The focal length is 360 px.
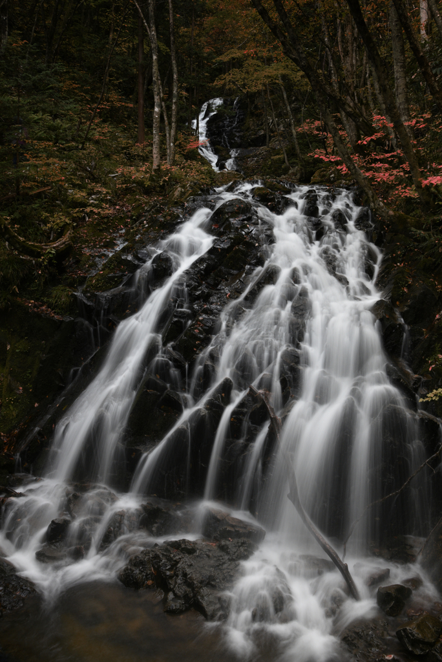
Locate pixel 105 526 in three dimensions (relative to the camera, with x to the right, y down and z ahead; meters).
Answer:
(-1.78, 3.00, 5.59)

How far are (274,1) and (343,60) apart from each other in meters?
8.07

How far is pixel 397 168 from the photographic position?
10242 mm

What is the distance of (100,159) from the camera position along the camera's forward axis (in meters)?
14.2

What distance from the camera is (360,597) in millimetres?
4512

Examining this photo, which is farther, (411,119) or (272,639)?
(411,119)

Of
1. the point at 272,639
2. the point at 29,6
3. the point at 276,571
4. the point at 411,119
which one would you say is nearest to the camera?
the point at 272,639

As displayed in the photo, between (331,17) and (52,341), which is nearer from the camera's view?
(52,341)

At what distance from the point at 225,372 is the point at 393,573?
3959 mm

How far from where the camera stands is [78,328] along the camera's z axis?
8.15 metres

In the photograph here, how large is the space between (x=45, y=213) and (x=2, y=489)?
676 centimetres

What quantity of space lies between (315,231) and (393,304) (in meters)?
3.90

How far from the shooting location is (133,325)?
27.2 ft

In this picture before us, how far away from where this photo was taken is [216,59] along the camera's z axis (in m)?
17.9

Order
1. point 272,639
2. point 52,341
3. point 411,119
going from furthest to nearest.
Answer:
1. point 411,119
2. point 52,341
3. point 272,639

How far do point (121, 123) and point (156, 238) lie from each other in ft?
41.2

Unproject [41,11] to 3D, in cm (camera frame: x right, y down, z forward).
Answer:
(-944, -1676, 1912)

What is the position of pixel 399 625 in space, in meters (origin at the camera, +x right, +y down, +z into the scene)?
(2.01, 3.31, 4.11)

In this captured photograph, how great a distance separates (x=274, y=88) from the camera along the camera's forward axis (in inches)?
806

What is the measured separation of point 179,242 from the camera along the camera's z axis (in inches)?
391

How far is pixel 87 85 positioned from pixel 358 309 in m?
18.9

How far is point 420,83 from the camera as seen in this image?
10695 millimetres
